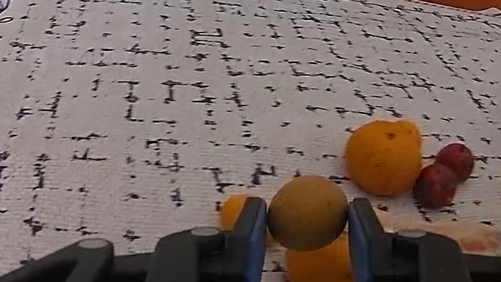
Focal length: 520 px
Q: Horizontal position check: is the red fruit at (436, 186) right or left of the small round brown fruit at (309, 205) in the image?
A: right
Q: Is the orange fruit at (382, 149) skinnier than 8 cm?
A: Yep
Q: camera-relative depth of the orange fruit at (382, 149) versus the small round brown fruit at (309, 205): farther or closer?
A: farther
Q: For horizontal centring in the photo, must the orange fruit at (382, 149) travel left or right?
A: left
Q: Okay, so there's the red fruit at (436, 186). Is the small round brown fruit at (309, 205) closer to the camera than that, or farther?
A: closer
